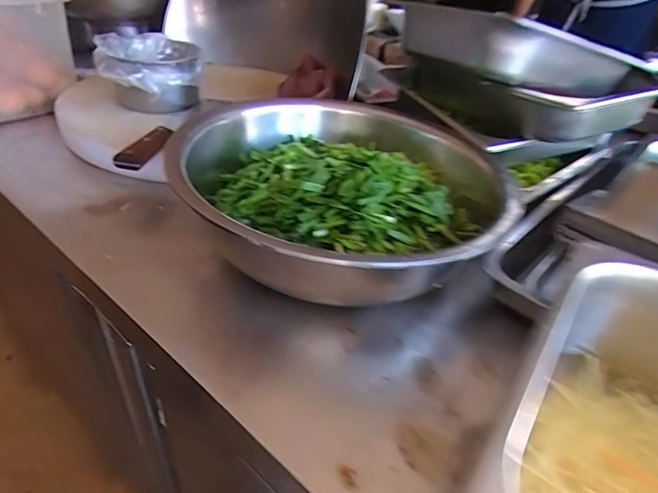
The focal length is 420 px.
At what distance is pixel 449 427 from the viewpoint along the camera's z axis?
0.334 metres

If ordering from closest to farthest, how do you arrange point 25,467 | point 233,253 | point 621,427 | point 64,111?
point 621,427, point 233,253, point 64,111, point 25,467

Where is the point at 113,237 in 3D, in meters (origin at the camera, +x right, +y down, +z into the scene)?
(-0.245, -0.010, 0.479)

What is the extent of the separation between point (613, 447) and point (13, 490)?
1.210 m

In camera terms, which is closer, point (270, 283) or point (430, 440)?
point (430, 440)

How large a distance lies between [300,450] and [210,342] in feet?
0.424

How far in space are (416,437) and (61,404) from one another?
1123mm

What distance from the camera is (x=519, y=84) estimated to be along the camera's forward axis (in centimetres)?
51.7

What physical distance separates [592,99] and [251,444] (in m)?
0.520

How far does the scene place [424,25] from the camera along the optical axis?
21.99 inches

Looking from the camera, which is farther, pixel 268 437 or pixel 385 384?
pixel 385 384

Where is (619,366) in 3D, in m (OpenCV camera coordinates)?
(0.227, 0.094, 0.329)

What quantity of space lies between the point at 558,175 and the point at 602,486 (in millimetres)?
432

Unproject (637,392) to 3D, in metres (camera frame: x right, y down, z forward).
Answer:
(0.236, 0.112, 0.322)

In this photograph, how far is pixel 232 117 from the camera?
1.642ft

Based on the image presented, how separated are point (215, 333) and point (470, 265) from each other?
26.0 cm

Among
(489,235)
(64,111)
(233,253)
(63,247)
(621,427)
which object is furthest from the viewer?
(64,111)

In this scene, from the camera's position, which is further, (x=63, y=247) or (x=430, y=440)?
(x=63, y=247)

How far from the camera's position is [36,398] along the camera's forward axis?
1.113 metres

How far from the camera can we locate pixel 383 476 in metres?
0.300

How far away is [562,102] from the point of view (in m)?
0.486

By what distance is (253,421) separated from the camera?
1.068 ft

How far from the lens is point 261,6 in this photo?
840 millimetres
